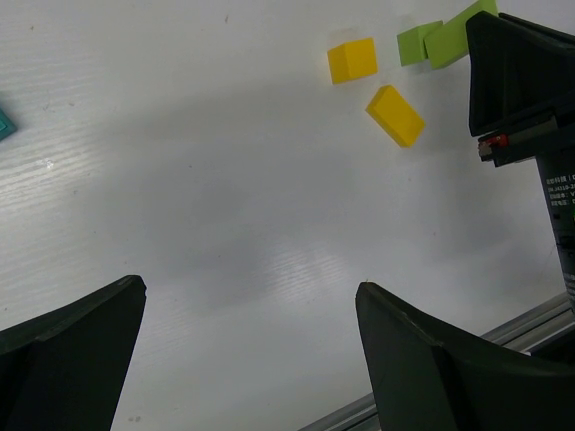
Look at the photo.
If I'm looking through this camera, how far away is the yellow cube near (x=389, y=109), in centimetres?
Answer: 32.0 cm
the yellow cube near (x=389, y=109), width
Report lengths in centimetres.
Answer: 2.9 cm
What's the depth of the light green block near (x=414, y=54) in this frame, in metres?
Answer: 0.311 m
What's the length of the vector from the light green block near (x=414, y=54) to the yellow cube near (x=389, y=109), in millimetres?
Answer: 46 mm
